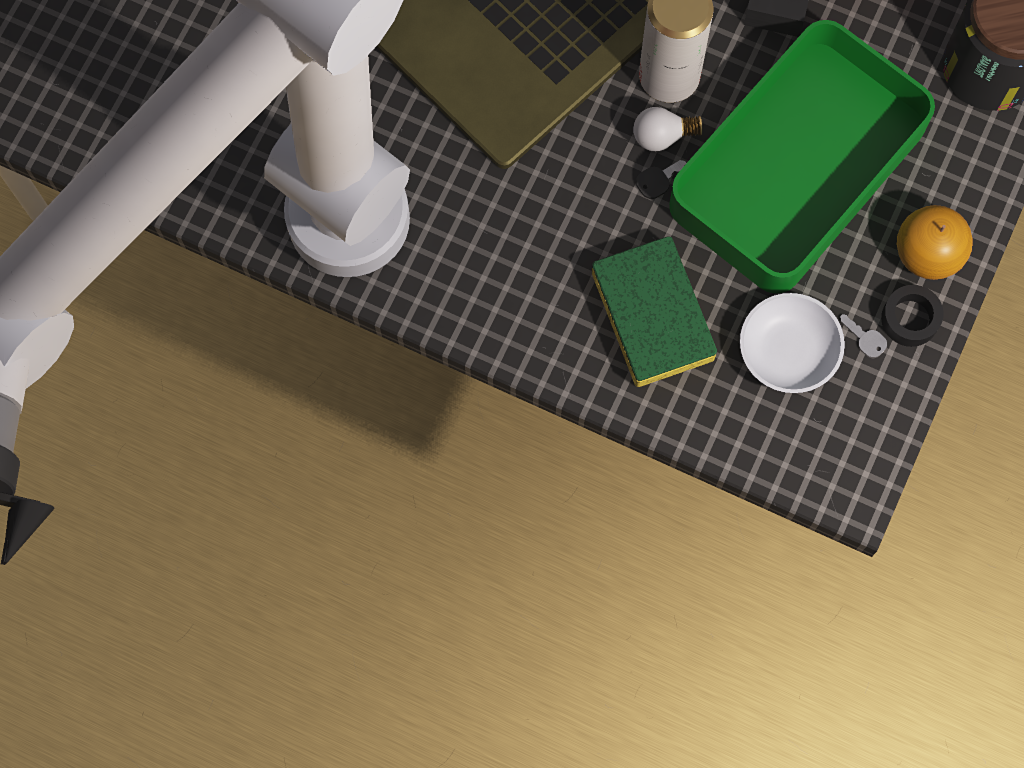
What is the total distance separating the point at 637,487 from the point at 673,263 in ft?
2.836

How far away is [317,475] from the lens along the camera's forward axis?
245.6cm

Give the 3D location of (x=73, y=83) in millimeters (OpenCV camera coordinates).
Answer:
(-381, -261, 1690)

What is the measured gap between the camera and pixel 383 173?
1512mm

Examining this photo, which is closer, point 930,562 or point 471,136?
point 471,136

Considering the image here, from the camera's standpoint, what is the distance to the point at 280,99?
1.684m

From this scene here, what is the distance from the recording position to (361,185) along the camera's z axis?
4.942ft

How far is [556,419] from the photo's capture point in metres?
2.472

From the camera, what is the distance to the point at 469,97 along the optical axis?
1670 millimetres

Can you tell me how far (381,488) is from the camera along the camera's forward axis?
2450mm

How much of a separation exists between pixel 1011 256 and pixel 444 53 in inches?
43.58

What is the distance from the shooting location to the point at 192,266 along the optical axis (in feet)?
8.307

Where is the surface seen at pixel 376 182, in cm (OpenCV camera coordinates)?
(-10.5, -15.6, 150.7)

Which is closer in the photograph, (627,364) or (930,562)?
(627,364)

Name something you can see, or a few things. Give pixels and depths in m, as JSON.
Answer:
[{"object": "bowl", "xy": [792, 343], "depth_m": 1.617}, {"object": "tray", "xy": [800, 156], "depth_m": 1.662}]

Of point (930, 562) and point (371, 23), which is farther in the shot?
point (930, 562)

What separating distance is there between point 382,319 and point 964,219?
0.489 metres

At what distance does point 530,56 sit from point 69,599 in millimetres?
1080
